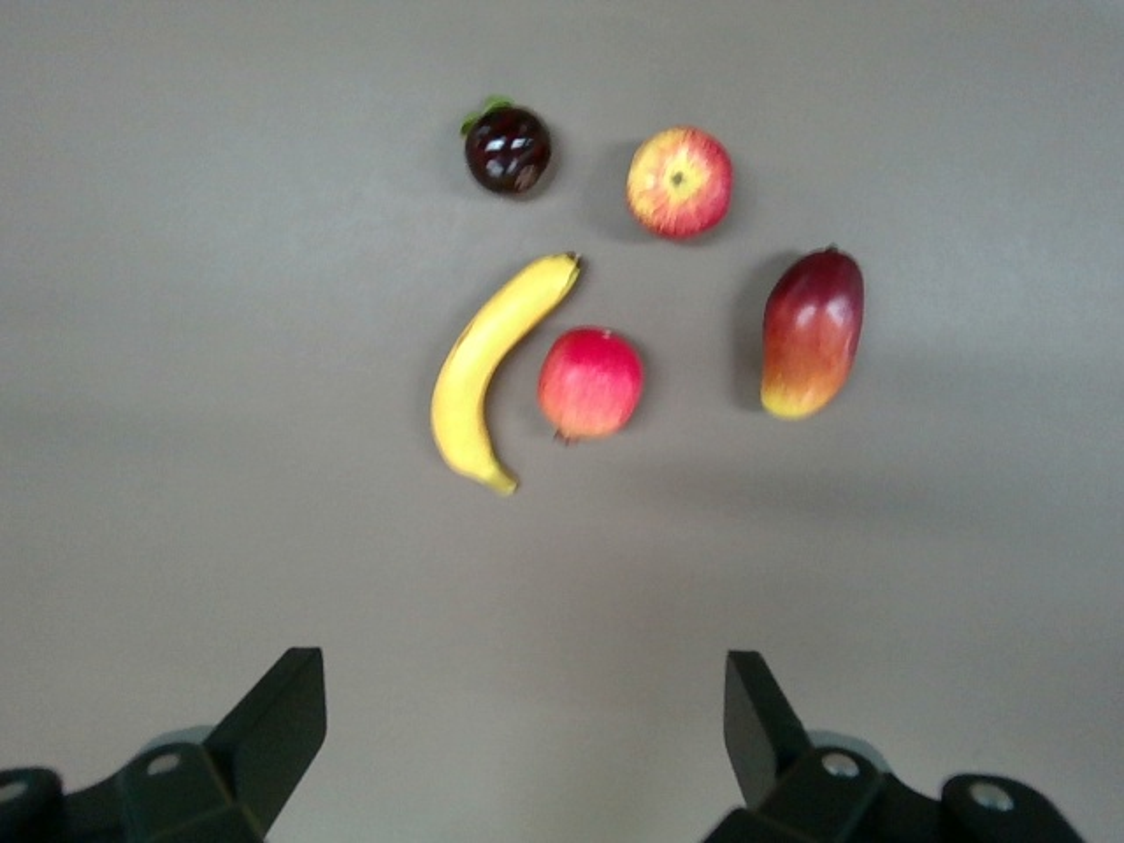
In the camera image, the dark round fruit at (510, 139) is present on which side of the apple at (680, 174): right or left? Answer in JSON.
=> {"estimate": "left"}
In a horizontally flipped copy of this photo, which side would the apple be on compared with the dark round fruit at (510, 139), right or left? Answer in JSON.
=> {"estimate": "left"}
A scanner reads this picture one horizontal line at a time, beginning with the bottom line. Which of the banana or the dark round fruit at (510, 139) does it reach first? Answer in JSON.
=> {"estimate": "the banana"}
